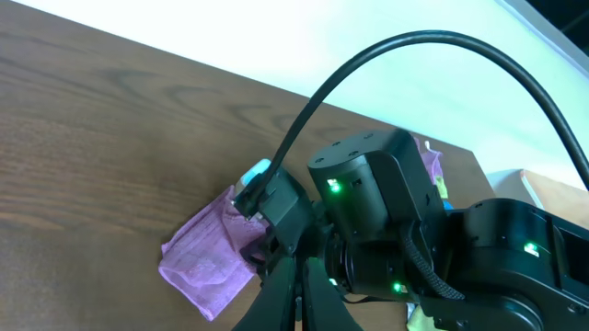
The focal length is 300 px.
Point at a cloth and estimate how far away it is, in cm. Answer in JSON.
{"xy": [205, 268], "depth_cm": 37.5}
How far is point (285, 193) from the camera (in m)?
0.264
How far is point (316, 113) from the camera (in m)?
0.696
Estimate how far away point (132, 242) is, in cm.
36.4
